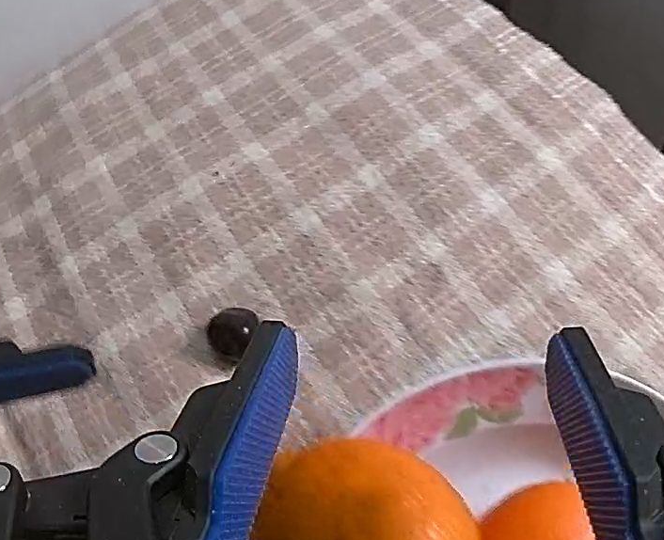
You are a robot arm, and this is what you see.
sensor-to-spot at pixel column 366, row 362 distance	9.9 inches
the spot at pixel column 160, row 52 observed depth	13.2 inches
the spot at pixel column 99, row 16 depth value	14.2 inches
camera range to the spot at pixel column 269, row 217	11.2 inches
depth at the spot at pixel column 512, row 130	11.2 inches
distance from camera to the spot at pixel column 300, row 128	11.8 inches
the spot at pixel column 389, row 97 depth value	11.8 inches
